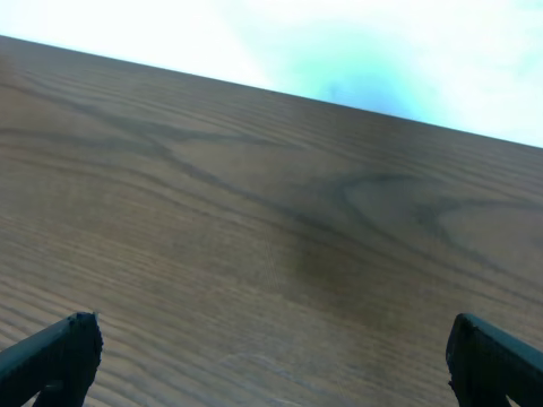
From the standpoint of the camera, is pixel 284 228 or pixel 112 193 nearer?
pixel 284 228

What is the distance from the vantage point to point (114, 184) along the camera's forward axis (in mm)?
364

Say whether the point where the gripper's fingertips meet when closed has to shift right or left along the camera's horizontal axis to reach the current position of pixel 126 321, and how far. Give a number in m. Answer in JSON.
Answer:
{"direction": "left", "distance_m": 0.119}

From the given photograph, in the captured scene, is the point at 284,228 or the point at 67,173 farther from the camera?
the point at 67,173

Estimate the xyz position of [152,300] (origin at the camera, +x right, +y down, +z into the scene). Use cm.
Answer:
(-10.1, 8.2, 31.0)

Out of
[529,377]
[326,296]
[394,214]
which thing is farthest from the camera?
[394,214]

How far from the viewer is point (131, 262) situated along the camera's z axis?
32.7 cm

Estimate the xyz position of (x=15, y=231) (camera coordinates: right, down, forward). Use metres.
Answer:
(-0.248, 0.027, 0.349)

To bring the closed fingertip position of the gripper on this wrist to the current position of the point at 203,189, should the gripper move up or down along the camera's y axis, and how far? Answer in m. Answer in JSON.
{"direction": "up", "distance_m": 0.048}

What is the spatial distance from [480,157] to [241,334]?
27.3 cm

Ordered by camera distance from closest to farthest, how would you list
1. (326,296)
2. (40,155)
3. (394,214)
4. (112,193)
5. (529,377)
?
1. (529,377)
2. (326,296)
3. (394,214)
4. (112,193)
5. (40,155)

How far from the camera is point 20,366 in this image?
0.222 feet

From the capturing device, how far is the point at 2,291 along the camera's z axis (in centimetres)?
32.3

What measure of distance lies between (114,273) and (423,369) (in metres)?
0.265

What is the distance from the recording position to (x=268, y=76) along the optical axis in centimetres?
38.9

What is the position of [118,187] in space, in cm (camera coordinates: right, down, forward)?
(-15.3, -1.6, 36.3)

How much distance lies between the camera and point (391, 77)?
337 mm

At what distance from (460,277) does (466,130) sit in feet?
0.498

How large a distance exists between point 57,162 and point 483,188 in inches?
16.67

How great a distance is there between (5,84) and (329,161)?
0.404 meters

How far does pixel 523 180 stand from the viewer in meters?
0.337

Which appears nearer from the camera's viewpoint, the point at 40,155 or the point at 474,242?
the point at 474,242

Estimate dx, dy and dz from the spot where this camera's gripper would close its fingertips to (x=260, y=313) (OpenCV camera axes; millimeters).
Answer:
(-7, 56, 205)

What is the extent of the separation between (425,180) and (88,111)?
0.366 metres

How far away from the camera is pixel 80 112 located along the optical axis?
16.18 inches

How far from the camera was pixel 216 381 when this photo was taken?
0.279 metres

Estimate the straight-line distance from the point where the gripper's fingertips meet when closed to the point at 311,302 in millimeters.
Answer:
214
